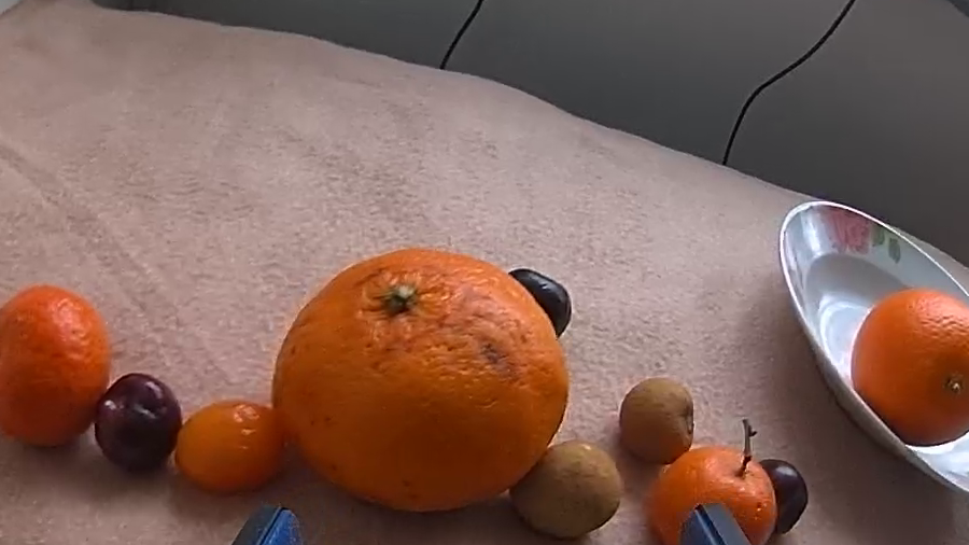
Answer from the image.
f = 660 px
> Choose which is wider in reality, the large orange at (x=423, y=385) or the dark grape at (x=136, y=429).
The large orange.
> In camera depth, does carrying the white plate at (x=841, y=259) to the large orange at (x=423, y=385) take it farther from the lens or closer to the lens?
Closer.
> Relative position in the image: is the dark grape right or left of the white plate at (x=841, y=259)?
Left.
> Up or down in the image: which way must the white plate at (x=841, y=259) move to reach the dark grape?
Down.
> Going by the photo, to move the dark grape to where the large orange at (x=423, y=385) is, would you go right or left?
Right.
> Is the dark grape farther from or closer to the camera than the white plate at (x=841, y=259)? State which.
Closer.
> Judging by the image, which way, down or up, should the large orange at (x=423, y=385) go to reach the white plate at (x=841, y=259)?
Up.
